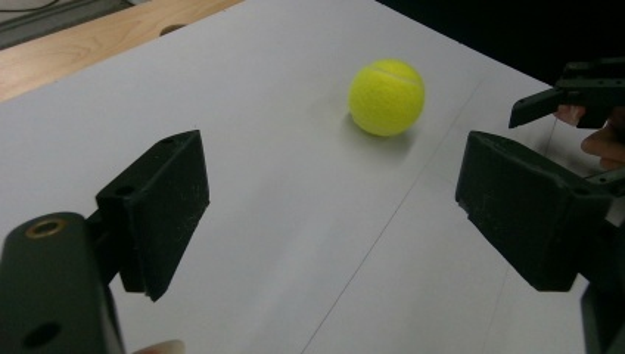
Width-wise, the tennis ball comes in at 6.2 cm.
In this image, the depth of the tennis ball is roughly 25.4 cm.
